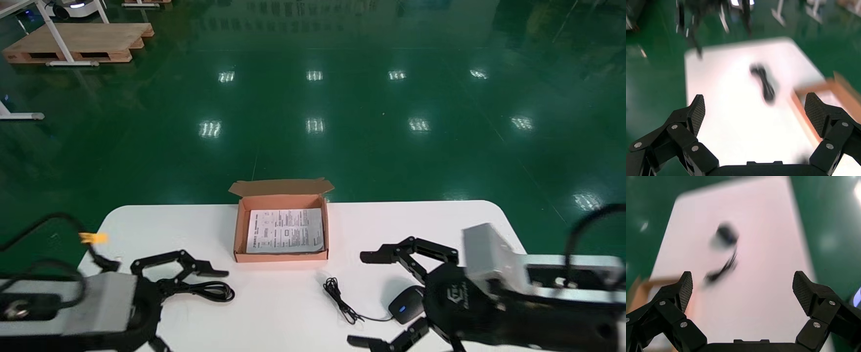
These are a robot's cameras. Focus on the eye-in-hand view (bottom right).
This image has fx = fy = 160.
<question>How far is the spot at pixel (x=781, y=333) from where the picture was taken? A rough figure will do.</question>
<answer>0.38 meters</answer>
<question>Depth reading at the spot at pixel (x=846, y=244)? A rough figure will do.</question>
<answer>0.44 meters</answer>
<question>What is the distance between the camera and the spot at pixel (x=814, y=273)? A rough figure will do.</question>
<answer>0.42 meters</answer>
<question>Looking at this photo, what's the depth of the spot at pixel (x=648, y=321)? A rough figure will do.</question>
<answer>0.09 meters</answer>
